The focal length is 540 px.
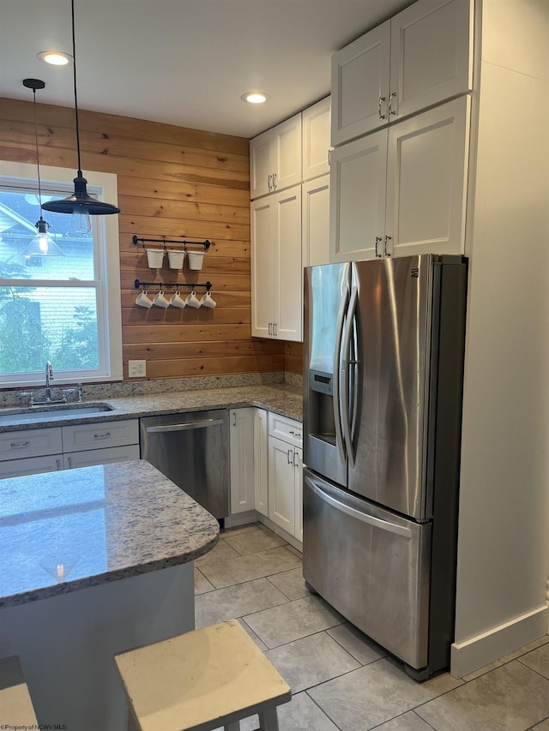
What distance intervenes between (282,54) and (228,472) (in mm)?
2306

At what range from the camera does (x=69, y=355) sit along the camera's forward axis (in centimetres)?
339

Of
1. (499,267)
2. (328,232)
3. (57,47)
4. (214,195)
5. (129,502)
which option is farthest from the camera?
(214,195)

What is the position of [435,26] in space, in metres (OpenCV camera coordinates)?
(0.59, -1.24, 1.98)

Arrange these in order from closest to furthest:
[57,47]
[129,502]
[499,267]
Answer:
[129,502], [499,267], [57,47]

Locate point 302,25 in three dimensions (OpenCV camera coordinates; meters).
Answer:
(0.12, -1.42, 2.26)

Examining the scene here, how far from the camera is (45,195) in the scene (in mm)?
3229

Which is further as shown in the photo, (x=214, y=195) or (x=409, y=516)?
(x=214, y=195)

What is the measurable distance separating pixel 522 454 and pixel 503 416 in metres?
0.22

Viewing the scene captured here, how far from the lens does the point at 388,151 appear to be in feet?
7.34

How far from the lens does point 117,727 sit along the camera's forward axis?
4.58ft

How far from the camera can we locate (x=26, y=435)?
276 cm

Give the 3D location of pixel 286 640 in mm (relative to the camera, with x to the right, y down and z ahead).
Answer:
(54, 1192, 2348)

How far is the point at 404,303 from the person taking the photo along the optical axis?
1.97m

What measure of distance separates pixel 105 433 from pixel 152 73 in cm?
189

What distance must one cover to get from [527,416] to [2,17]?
2665 millimetres

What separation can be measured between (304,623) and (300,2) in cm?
261

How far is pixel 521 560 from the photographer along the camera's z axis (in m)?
2.26

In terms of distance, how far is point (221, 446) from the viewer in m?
3.32

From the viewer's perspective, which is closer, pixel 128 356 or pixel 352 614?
pixel 352 614

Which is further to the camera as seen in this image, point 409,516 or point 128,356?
point 128,356

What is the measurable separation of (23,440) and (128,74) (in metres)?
1.94

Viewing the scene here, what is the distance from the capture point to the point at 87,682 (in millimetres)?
1343
